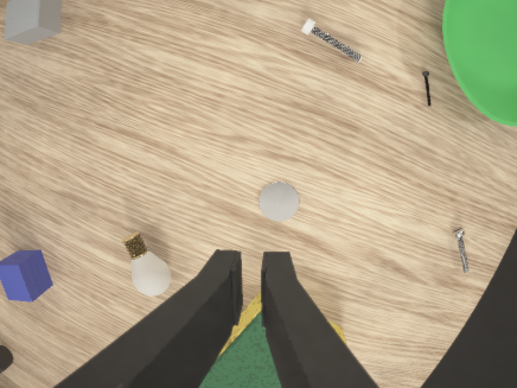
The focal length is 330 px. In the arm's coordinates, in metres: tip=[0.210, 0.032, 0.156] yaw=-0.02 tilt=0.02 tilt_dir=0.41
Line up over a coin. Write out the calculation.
Coin: pixel (279, 201)
Spot straight below the gripper: (264, 206)
Error right in the image ≈ 0.009 m
Error up in the image ≈ 0.003 m
Image right, in the arm's axes = (cos(yaw), sin(yaw)) = (cos(-0.02), sin(-0.02)) = (1.000, -0.020)
Image up, in the arm's axes = (-sin(yaw), cos(yaw)) = (0.020, 1.000)
Move = error right × image right + error up × image up = 0.009 × (1.000, -0.020) + 0.003 × (0.020, 1.000) = (0.009, 0.003) m
Goal = tip + move = (0.210, 0.032) + (0.009, 0.003) = (0.219, 0.035) m
Length of the move = √(0.009² + 0.003²) = 0.009 m
Lined up before the move (within 0.02 m)? 0.009 < 0.02, so yes
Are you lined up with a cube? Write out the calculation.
Cube: pixel (24, 275)
Spot straight below the gripper: (264, 206)
Error right in the image ≈ -0.182 m
Error up in the image ≈ -0.056 m
Image right, in the arm's axes = (cos(yaw), sin(yaw)) = (cos(-0.02), sin(-0.02)) = (1.000, -0.020)
Image up, in the arm's axes = (-sin(yaw), cos(yaw)) = (0.020, 1.000)
Move = error right × image right + error up × image up = -0.182 × (1.000, -0.020) + (-0.056) × (0.020, 1.000) = (-0.183, -0.052) m
Goal = tip + move = (0.210, 0.032) + (-0.183, -0.052) = (0.027, -0.020) m
Length of the move = √((-0.183)² + (-0.052)²) = 0.190 m
Lined up (within 0.02 m)? 0.190 ≥ 0.02, so no
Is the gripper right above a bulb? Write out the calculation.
Bulb: pixel (146, 267)
Spot straight below the gripper: (264, 206)
Error right in the image ≈ -0.074 m
Error up in the image ≈ -0.037 m
Image right, in the arm's axes = (cos(yaw), sin(yaw)) = (cos(-0.02), sin(-0.02)) = (1.000, -0.020)
Image up, in the arm's axes = (-sin(yaw), cos(yaw)) = (0.020, 1.000)
Move = error right × image right + error up × image up = -0.074 × (1.000, -0.020) + (-0.037) × (0.020, 1.000) = (-0.075, -0.036) m
Goal = tip + move = (0.210, 0.032) + (-0.075, -0.036) = (0.135, -0.004) m
Length of the move = √((-0.075)² + (-0.036)²) = 0.083 m
Lined up (within 0.02 m)? 0.083 ≥ 0.02, so no
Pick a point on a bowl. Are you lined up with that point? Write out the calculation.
Bowl: pixel (503, 45)
Spot straight below the gripper: (264, 206)
Error right in the image ≈ 0.167 m
Error up in the image ≈ 0.117 m
Image right, in the arm's axes = (cos(yaw), sin(yaw)) = (cos(-0.02), sin(-0.02)) = (1.000, -0.020)
Image up, in the arm's axes = (-sin(yaw), cos(yaw)) = (0.020, 1.000)
Move = error right × image right + error up × image up = 0.167 × (1.000, -0.020) + 0.117 × (0.020, 1.000) = (0.169, 0.114) m
Goal = tip + move = (0.210, 0.032) + (0.169, 0.114) = (0.379, 0.146) m
Length of the move = √(0.169² + 0.114²) = 0.204 m
Lined up (within 0.02 m)? 0.204 ≥ 0.02, so no
